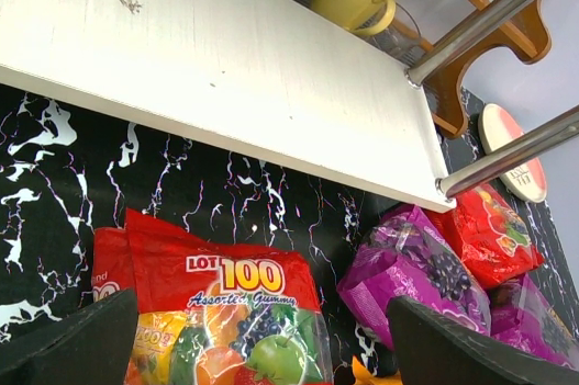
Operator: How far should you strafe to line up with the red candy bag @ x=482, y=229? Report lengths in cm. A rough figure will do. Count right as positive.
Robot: +25
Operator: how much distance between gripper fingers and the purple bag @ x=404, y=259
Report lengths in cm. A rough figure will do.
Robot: 26
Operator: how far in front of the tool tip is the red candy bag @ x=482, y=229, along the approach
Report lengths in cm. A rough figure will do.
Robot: 26
